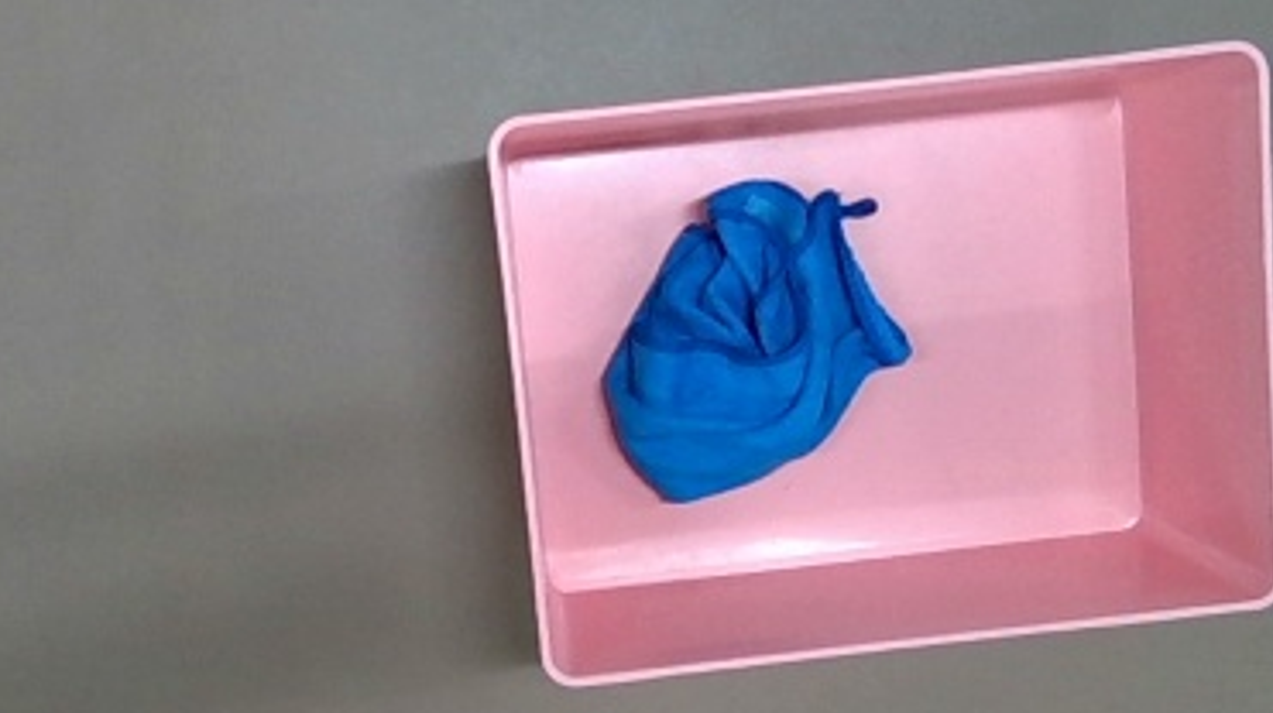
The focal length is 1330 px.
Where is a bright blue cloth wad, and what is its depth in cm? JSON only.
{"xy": [763, 327], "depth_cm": 60.8}
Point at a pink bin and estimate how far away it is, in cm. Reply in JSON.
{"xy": [1065, 464], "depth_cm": 65.0}
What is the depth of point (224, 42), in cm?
62.5
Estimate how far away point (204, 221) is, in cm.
63.5
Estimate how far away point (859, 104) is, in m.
0.600
